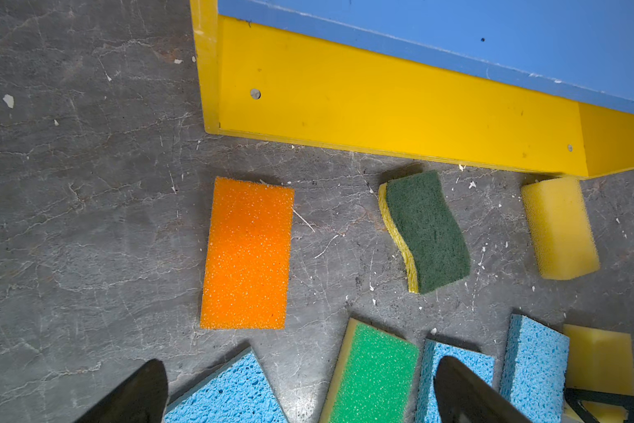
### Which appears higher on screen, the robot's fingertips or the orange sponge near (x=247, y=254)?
the orange sponge near (x=247, y=254)

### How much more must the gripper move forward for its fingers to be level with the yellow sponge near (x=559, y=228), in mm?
around 226 mm

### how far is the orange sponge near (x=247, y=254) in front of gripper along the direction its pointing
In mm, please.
around 132 mm

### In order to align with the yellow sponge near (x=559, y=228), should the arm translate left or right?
right

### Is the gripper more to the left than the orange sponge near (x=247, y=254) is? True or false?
false

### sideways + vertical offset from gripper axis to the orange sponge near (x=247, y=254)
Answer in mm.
left: 45 mm; down: 39 mm

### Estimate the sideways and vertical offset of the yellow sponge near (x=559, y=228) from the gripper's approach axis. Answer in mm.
right: 306 mm; down: 68 mm

